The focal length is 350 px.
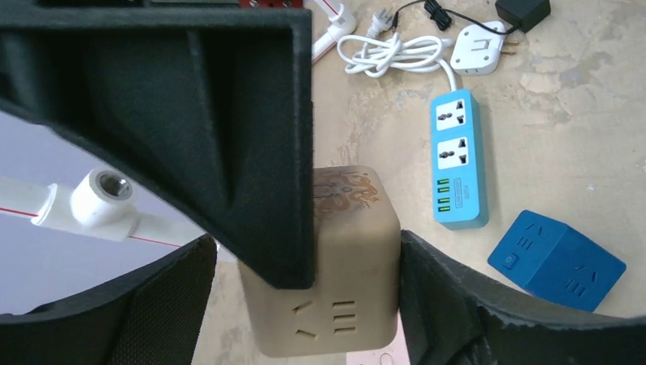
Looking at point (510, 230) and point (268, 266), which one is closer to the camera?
point (268, 266)

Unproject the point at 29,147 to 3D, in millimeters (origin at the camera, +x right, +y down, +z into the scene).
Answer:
(-442, -52, 526)

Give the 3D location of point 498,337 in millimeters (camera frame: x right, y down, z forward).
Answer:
(32, 28, 63)

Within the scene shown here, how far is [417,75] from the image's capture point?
1.625 feet

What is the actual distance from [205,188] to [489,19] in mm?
482

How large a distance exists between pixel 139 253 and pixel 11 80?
0.621m

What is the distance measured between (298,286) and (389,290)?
3.3 centimetres

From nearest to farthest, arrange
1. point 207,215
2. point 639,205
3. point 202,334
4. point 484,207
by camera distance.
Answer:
point 207,215
point 639,205
point 484,207
point 202,334

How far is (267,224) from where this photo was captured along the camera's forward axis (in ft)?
0.317

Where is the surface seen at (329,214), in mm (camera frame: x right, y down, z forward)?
(2, 11, 115)

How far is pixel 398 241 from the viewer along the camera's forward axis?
0.115 m

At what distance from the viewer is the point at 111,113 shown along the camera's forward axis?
8.4cm

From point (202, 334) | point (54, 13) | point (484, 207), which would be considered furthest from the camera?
point (202, 334)

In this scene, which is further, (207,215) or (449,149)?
(449,149)

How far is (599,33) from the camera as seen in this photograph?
0.359 metres

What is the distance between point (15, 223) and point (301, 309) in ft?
1.880

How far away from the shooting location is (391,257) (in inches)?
4.49

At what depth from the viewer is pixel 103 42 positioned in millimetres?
77

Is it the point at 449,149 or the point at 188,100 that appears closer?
the point at 188,100

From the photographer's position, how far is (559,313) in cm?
6.5

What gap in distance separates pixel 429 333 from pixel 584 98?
363 mm

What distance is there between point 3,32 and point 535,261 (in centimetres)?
30.8

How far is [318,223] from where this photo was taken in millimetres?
111
